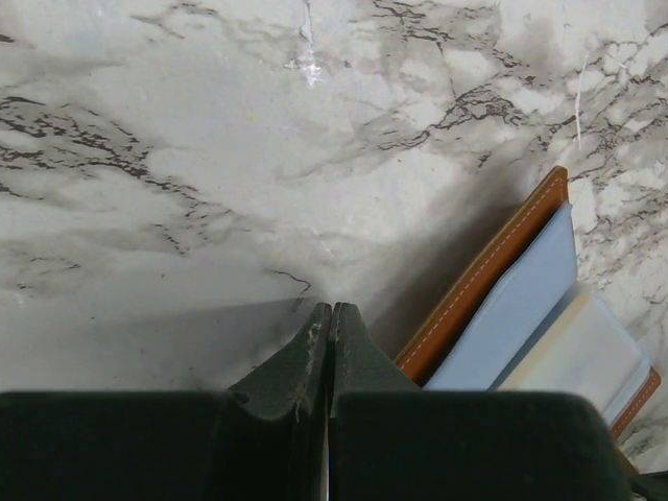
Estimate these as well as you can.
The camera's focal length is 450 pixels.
the spot at pixel <146, 157> camera depth:
4.6 in.
depth at the spot at pixel <89, 30>:
4.2 in.
the spot at pixel <312, 289> vs the spot at pixel <228, 435> closest:
The spot at pixel <228, 435>.
